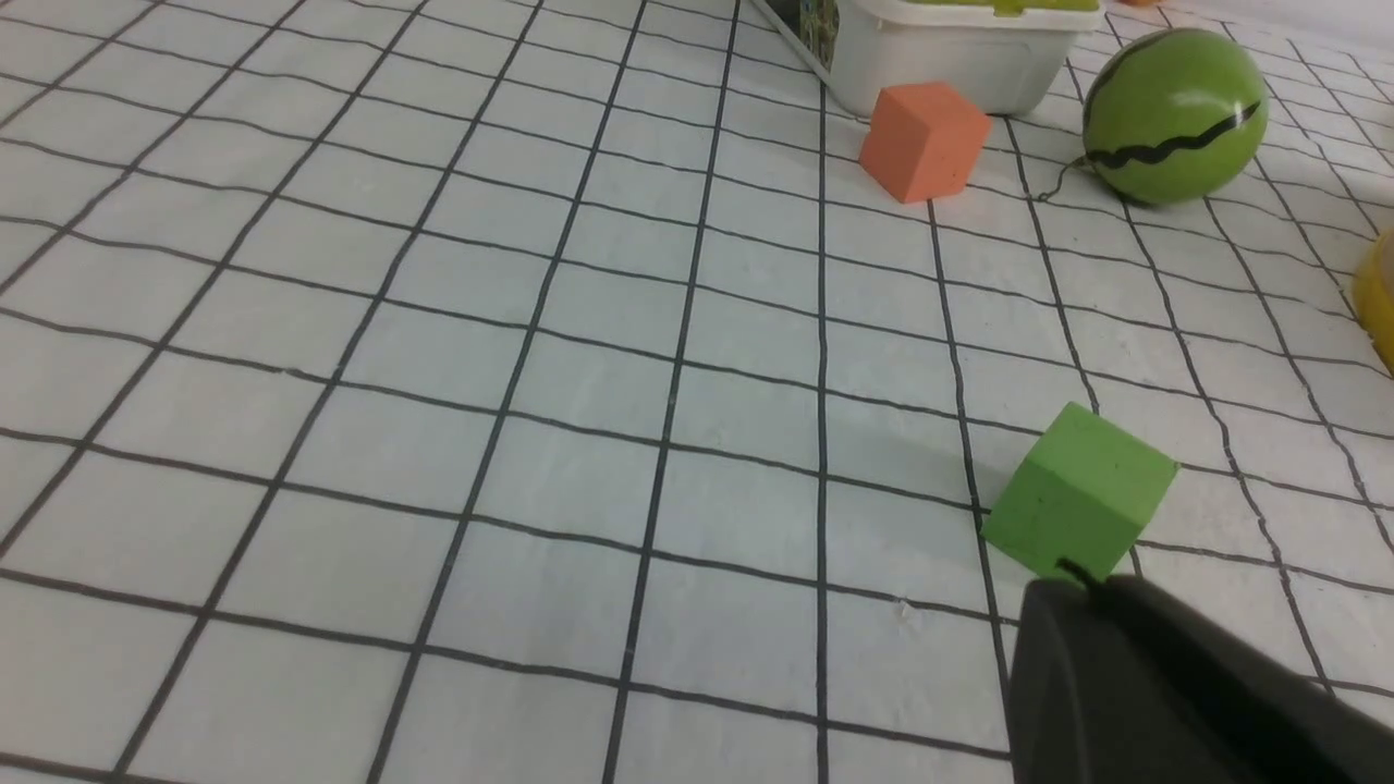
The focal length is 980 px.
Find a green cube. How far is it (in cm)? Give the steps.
Position in the image: (1078, 495)
Endpoints: (1032, 572), (1125, 431)
Size in pixels = √((1125 - 1032)² + (572 - 431)²) = 169 px
True size ≈ 4.8 cm
Depth = focal length · true size / size in pixels = 980 · 4.8 / 169 = 27.8 cm
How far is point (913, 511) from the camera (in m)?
0.291
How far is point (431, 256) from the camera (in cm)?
33.1
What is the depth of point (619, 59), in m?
0.469
